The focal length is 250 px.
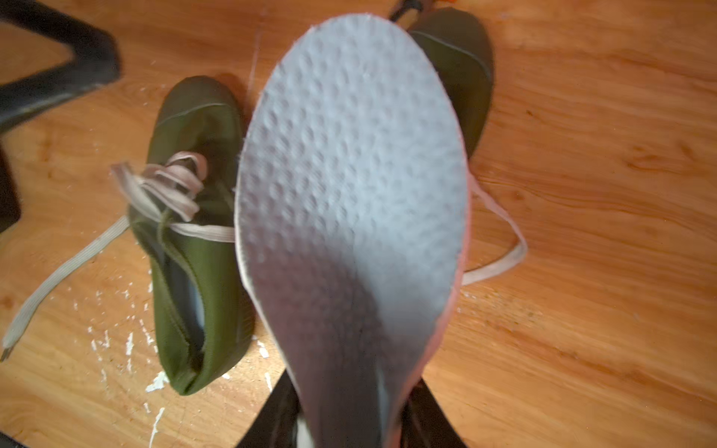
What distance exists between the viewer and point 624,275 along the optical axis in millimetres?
211

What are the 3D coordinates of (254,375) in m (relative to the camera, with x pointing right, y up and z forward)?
(-0.093, -0.140, 0.241)

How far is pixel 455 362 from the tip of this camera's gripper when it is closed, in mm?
169

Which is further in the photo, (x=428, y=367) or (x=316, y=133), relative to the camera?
(x=428, y=367)

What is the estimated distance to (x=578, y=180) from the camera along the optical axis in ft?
0.733

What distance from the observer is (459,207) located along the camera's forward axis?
0.239ft

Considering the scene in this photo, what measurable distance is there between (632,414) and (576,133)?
0.723 ft

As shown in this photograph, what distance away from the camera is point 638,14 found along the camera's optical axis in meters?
0.231

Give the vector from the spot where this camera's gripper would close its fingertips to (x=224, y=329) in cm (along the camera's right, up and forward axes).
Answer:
(-10.2, -3.3, 10.7)

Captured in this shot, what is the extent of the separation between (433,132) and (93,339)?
382 millimetres

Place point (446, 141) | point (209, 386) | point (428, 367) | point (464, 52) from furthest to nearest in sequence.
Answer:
point (209, 386)
point (428, 367)
point (464, 52)
point (446, 141)

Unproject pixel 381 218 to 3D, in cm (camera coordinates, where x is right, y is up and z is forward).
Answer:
(1.0, 0.0, 8.2)

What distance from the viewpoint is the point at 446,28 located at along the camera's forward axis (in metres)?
0.207

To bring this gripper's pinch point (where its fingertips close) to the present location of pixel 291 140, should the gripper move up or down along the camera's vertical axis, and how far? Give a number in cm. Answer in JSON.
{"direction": "up", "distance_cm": 7.4}

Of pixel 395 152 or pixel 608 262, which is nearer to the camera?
pixel 395 152

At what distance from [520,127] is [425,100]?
21.6cm

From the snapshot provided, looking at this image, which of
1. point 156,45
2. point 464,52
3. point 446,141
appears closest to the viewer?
point 446,141

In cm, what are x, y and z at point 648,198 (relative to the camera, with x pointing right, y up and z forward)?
(25.5, 1.5, 21.5)

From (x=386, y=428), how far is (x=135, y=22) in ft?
1.481

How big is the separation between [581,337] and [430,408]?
0.751 ft

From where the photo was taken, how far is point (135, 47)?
29.9cm

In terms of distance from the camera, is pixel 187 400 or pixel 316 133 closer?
pixel 316 133

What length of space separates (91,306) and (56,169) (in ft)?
0.520

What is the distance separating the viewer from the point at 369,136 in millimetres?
80

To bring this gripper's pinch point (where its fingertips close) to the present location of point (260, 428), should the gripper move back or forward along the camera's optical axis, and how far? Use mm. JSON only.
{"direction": "back", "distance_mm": 33}

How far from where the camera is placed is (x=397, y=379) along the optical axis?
74 mm

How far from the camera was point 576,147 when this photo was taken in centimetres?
22.6
